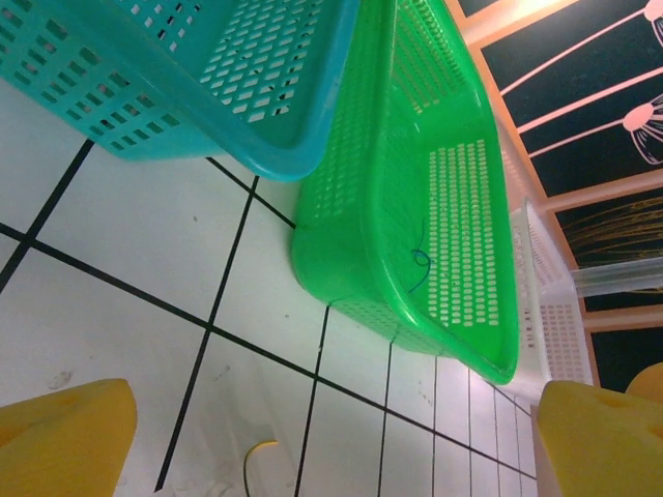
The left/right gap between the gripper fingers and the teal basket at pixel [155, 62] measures 5.2cm left.
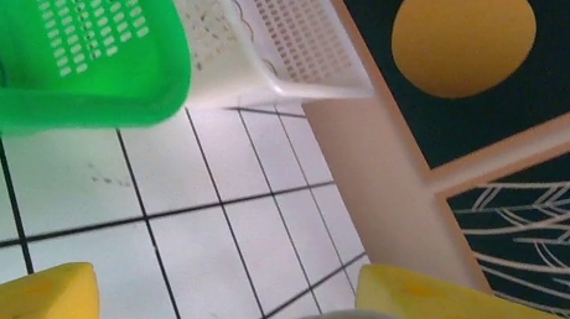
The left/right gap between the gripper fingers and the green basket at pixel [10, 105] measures 7.5cm left.
